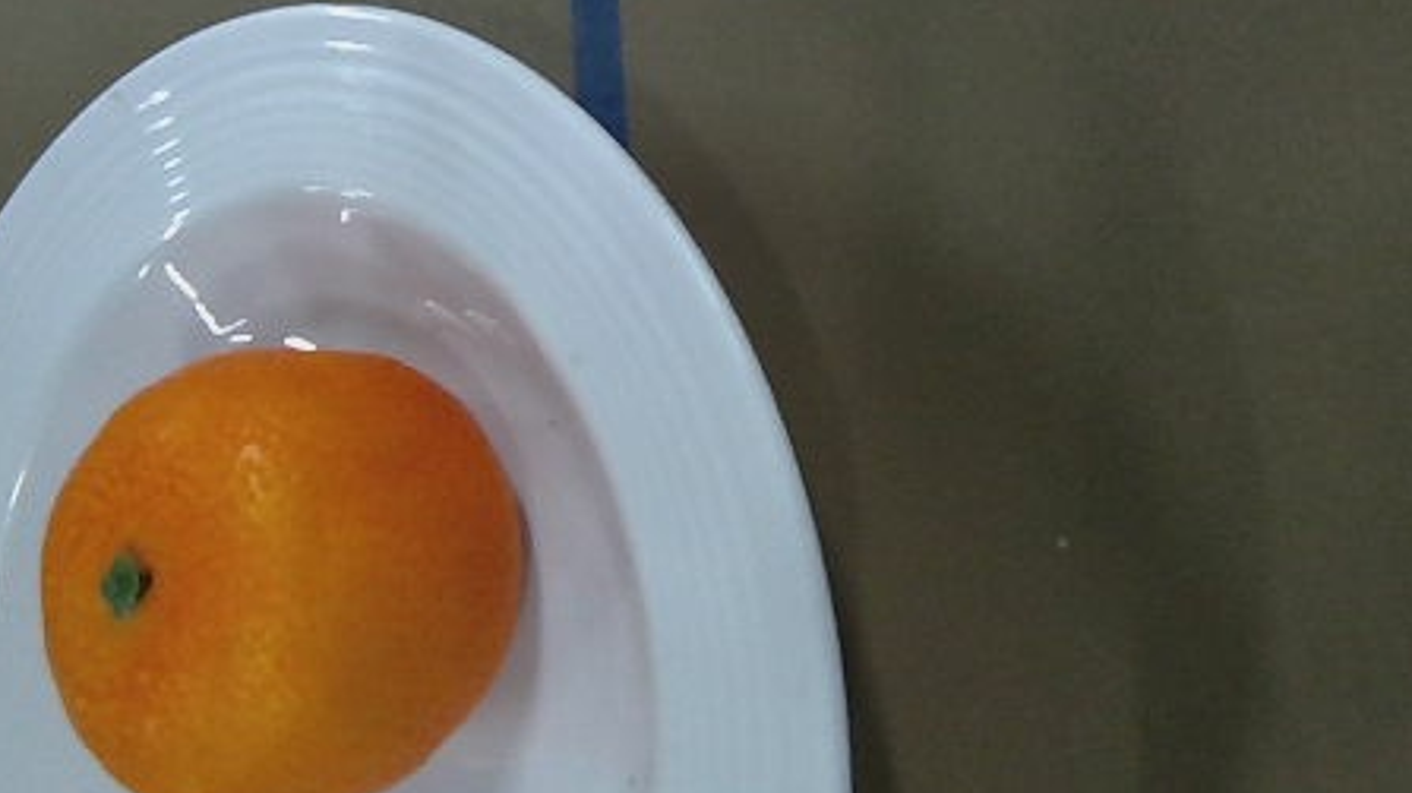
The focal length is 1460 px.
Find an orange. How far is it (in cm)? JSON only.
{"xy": [285, 551], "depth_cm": 20.1}
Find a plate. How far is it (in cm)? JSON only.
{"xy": [320, 178], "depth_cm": 24.1}
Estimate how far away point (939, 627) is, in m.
0.198
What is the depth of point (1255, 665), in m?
0.174
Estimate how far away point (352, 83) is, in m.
0.233
